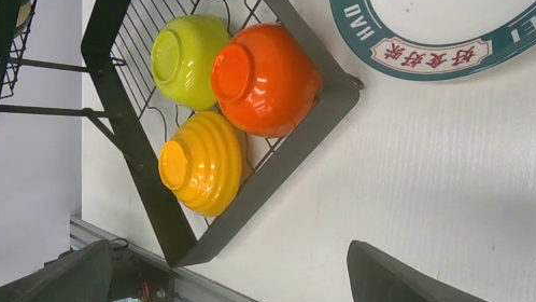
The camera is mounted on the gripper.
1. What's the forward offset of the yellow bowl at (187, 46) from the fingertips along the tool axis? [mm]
327 mm.
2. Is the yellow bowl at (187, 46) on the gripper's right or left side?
Left.
